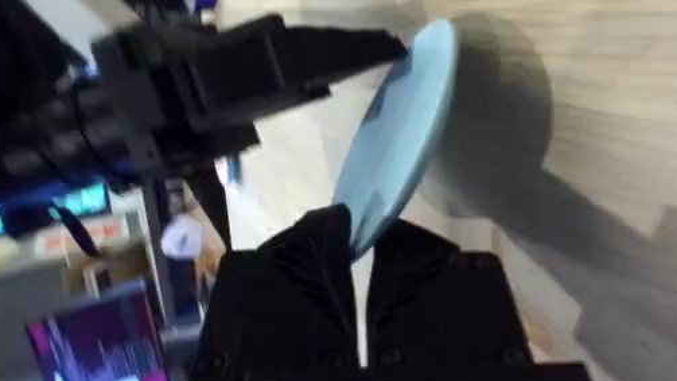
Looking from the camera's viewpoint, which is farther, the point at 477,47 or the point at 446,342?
the point at 477,47

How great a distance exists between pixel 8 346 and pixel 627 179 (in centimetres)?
334.2

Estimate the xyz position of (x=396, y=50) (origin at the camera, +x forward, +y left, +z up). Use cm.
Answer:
(22.4, -2.7, 6.4)

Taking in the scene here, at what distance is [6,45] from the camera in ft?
0.798

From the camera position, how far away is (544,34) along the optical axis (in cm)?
17.5

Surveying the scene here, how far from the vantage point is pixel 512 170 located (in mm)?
203

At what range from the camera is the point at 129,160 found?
0.240m

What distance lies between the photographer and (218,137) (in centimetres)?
25.4

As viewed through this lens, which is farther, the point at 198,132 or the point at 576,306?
the point at 198,132

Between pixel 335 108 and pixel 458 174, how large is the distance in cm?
14.0

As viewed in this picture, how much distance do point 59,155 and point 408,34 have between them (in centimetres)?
18.2

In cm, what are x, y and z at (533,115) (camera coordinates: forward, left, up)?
(18.7, -7.5, 2.9)

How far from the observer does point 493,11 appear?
19.5 cm

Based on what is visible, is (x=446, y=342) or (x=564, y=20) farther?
(x=564, y=20)

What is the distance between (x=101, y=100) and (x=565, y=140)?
20.2cm

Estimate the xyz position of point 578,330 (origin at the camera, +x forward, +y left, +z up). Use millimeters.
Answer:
(188, -93, -54)

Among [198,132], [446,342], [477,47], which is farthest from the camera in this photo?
[198,132]

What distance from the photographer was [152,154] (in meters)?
0.217

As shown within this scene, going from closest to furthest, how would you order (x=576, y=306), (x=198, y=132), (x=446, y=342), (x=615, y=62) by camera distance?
(x=446, y=342), (x=615, y=62), (x=576, y=306), (x=198, y=132)

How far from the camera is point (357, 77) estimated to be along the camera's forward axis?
0.313 metres

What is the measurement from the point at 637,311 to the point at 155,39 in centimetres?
21.4

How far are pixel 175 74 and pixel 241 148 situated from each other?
75 mm

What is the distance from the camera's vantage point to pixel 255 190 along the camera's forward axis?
0.624m
